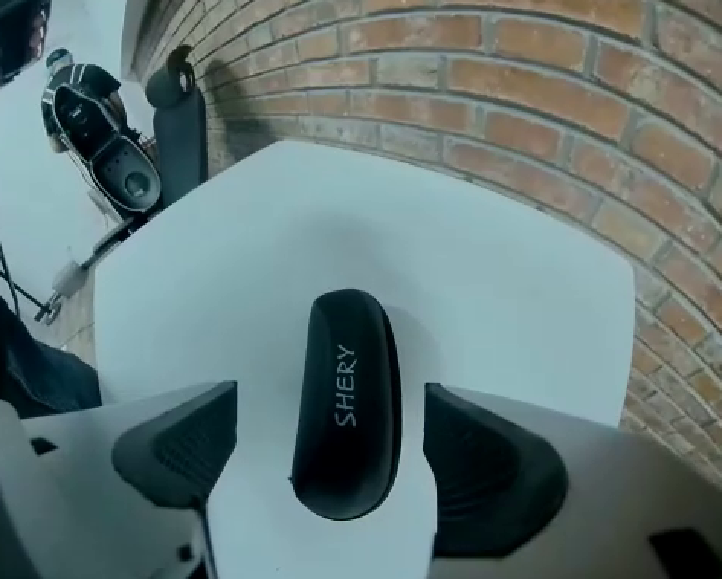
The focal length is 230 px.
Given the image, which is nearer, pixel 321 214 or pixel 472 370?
pixel 472 370

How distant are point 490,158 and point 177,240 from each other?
1.742 ft

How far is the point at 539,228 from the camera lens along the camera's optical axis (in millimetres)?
283

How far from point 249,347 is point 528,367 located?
0.885ft

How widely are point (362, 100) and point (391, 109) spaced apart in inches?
2.49

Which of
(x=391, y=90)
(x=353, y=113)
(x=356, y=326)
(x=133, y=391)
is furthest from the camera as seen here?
(x=353, y=113)

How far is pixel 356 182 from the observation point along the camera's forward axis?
375 millimetres

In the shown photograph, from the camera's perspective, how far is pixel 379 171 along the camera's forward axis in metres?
0.389

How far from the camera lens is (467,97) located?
0.249 m

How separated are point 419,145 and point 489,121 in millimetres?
127

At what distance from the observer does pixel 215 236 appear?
324 mm

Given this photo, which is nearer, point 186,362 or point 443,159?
point 186,362

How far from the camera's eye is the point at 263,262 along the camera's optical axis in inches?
11.17

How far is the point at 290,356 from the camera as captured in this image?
211 mm

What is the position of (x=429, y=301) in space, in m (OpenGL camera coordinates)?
(0.071, -0.013, -0.236)

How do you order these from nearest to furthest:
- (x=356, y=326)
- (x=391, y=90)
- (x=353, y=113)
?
(x=356, y=326) → (x=391, y=90) → (x=353, y=113)

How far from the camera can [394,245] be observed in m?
0.284

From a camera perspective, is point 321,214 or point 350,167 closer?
point 321,214

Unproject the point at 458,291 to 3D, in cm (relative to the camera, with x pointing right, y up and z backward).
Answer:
(10.4, -0.2, -24.1)

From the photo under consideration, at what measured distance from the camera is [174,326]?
0.757 feet

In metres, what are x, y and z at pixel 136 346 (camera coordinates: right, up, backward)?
(-0.287, -0.080, -0.214)

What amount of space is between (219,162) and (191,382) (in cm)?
132.6

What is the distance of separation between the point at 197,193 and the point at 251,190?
157mm
